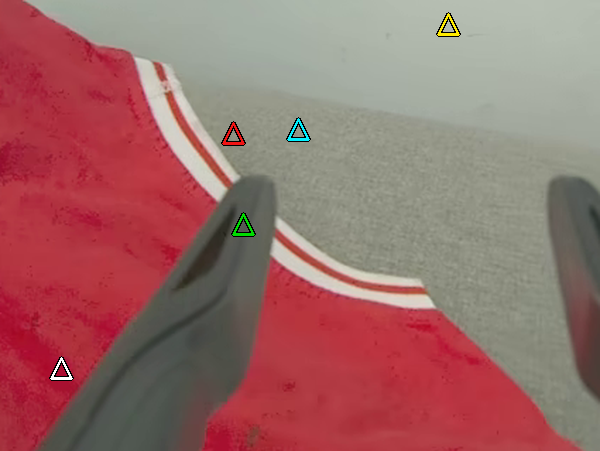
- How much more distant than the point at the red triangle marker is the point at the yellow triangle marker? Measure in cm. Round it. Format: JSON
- {"value_cm": 17}
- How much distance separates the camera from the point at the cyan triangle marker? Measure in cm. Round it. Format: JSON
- {"value_cm": 38}
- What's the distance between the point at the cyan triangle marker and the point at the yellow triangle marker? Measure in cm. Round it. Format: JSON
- {"value_cm": 23}
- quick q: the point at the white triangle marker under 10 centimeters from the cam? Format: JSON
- {"value": false}
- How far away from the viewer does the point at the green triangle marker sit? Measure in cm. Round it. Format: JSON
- {"value_cm": 10}
